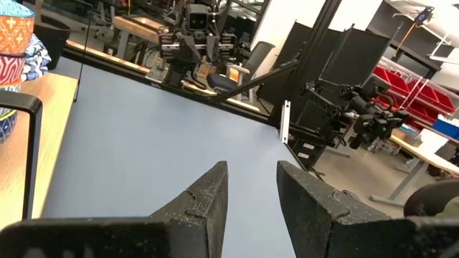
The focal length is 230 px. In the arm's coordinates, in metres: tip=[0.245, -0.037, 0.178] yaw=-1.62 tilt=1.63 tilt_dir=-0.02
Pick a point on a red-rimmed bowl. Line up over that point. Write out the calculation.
Red-rimmed bowl: pixel (11, 61)
Where the gripper would land: below the picture
Gap right in the picture ≈ -0.181 m
Gap up in the picture ≈ 0.080 m
Picture right, in the arm's axes = (cos(yaw), sin(yaw)) = (cos(-1.62), sin(-1.62)) = (-0.049, -0.999)
Picture up, in the arm's axes = (-sin(yaw), cos(yaw)) = (0.999, -0.049)
Move = gap right * picture right + gap up * picture up = -0.181 * (-0.049, -0.999) + 0.080 * (0.999, -0.049) = (0.089, 0.177) m
Goal = tip + move = (0.245, -0.037) + (0.089, 0.177) = (0.334, 0.140) m
Length of the move = sqrt(0.089^2 + 0.177^2) = 0.198 m
Lined up already (within 0.02 m)? 0.198 >= 0.02, so no
